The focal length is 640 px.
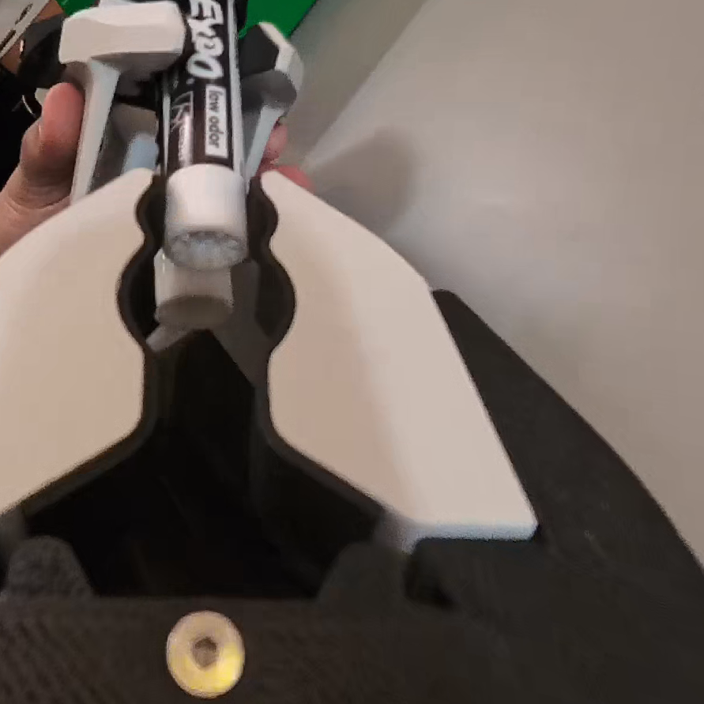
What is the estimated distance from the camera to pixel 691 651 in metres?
0.07

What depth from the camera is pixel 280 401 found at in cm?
8.0

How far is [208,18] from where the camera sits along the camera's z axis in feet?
0.46

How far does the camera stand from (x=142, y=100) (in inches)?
7.43

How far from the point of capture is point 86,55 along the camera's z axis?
0.469ft

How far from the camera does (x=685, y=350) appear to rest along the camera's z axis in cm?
18.6

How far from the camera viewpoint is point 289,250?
0.339 feet

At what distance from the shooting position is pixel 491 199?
0.23 metres
